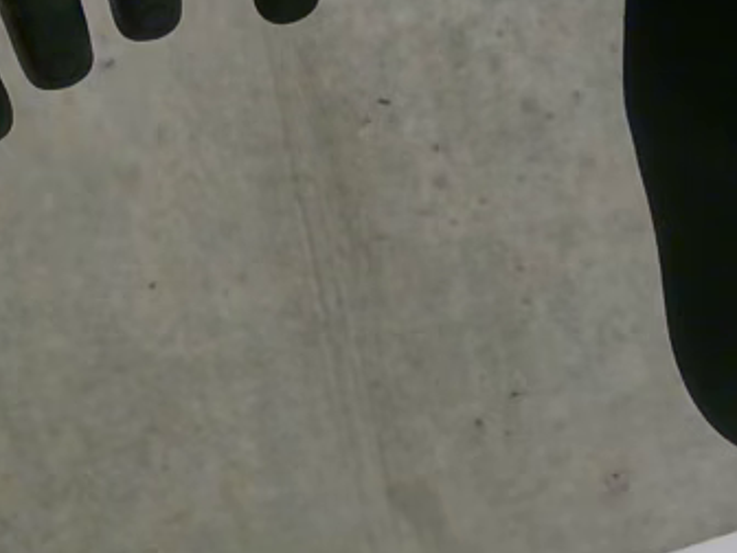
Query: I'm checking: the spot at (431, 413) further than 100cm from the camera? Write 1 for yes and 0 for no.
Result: 0
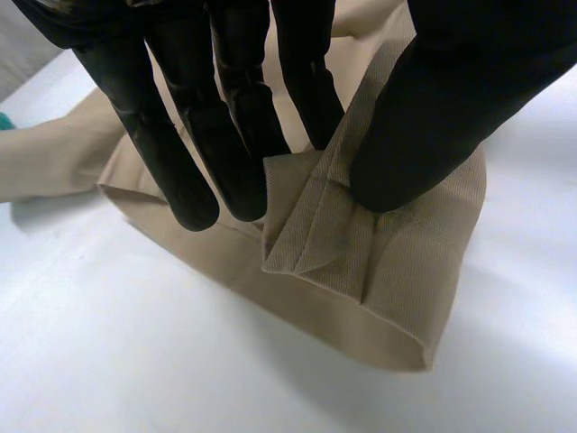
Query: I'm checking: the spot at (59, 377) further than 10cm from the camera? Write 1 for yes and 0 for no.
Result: 1
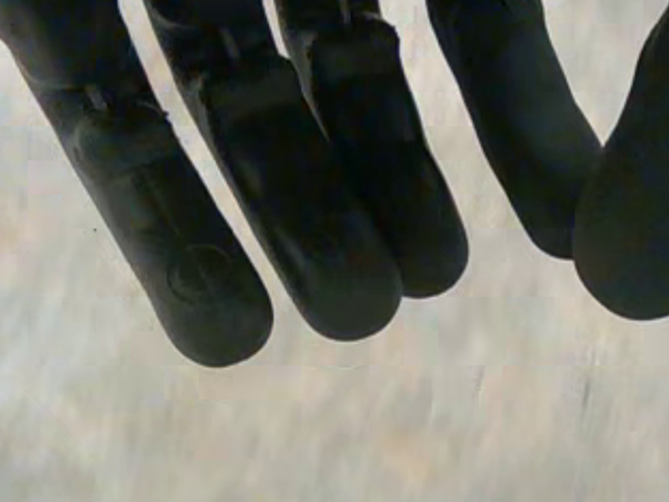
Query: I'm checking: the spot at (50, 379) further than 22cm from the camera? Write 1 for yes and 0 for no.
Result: 1
